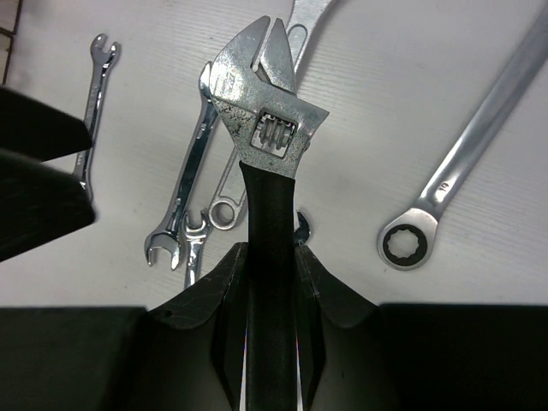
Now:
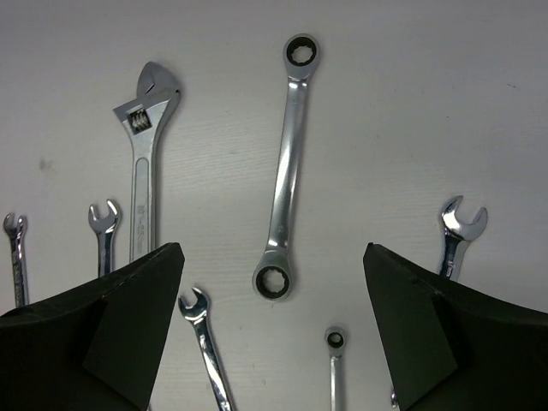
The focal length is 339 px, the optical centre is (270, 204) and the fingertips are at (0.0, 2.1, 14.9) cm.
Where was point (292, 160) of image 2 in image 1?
[501, 110]
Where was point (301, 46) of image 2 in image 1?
out of view
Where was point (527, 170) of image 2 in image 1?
out of view
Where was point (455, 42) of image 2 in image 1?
out of view
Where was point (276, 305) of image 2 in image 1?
[391, 271]
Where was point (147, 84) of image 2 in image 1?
out of view
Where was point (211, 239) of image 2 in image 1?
[345, 163]
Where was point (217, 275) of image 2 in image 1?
[335, 208]
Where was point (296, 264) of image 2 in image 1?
[440, 236]
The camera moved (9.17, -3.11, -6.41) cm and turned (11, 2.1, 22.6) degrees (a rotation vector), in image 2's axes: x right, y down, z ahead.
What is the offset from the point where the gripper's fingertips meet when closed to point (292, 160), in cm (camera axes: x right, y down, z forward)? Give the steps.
In image 1: (501, 110)
Lens distortion: small
With the camera's turn undone = (501, 110) rotated by (-11, -2.1, -22.6) degrees = (434, 105)
Parallax in x = 434 − 292 = 142 px
Pixels from centre = 434 − 270 = 164 px
Depth = (focal length × move right − pixels from centre × move ahead) ÷ parallax = (339 × 9.17 − 164 × (-6.41)) ÷ 142 = (3108.63 − (-1051.24)) ÷ 142 = 4159.87 ÷ 142 = 29.3 cm
Right of the camera = (x − centre x) × depth ÷ focal length = (292 − 270) × 29.3 ÷ 339 = 1.9 cm
Down from the camera = (y − centre y) × depth ÷ focal length = (160 − 204) × 29.3 ÷ 339 = -3.8 cm
Offset = (right, down, depth) − fingertips = (1.9, -3.8, 29.3) − (0.0, 2.1, 14.9) = (1.9, -5.9, 14.4) cm
Between the fingers? no
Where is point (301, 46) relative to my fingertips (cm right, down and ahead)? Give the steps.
In image 1: out of view, so can't triangulate
Depth ≈ 29.2 cm
Right of the camera = (x − centre x) × depth ÷ focal length = (301 − 270) × 29.2 ÷ 339 = 2.7 cm
Down from the camera = (y − centre y) × depth ÷ focal length = (46 − 204) × 29.2 ÷ 339 = -13.6 cm
Offset = (right, down, depth) − fingertips = (2.7, -13.6, 29.2) − (0.0, 2.1, 14.9) = (2.7, -15.7, 14.3) cm
Between the fingers? no
